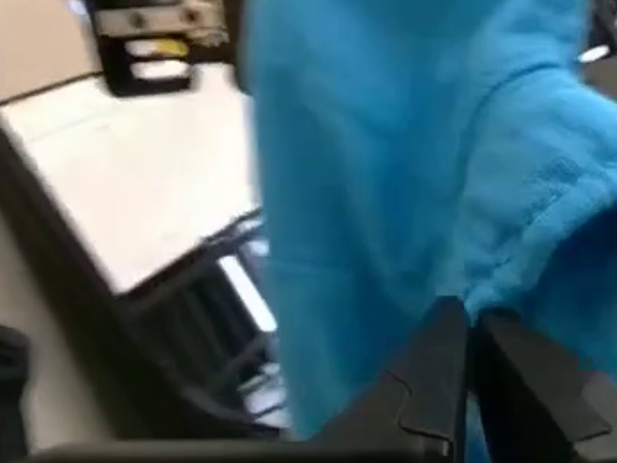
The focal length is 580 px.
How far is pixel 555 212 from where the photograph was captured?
96 millimetres

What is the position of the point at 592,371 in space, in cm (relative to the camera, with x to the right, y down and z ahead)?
(3.6, 1.8, 6.8)

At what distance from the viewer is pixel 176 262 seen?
2.759 m

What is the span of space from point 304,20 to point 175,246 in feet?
8.820

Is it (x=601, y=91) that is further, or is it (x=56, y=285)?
(x=601, y=91)

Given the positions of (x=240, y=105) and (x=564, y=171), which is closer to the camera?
(x=564, y=171)

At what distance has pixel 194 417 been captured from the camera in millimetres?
573

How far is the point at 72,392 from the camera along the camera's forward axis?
2.842 metres

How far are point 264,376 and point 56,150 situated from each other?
143.4cm

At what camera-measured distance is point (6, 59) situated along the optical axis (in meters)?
3.033

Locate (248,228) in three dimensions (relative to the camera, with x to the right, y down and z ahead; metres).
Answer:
(-0.284, -0.015, 2.994)

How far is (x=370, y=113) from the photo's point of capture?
0.138 m

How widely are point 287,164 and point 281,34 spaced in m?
0.032

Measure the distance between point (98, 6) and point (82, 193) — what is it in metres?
2.484

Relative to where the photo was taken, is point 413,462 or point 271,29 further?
point 271,29

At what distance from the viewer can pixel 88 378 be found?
2.901 metres

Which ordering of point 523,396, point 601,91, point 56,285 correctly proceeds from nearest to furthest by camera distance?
1. point 523,396
2. point 56,285
3. point 601,91

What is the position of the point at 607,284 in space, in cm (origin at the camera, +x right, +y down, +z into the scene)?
(5.8, 1.0, 10.3)

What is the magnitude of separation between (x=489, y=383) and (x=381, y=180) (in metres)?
0.062

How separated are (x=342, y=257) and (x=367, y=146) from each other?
2.7 cm

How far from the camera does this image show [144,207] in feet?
8.901

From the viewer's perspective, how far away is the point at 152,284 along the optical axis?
8.816 feet

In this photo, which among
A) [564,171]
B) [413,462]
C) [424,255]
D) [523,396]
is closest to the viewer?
[413,462]
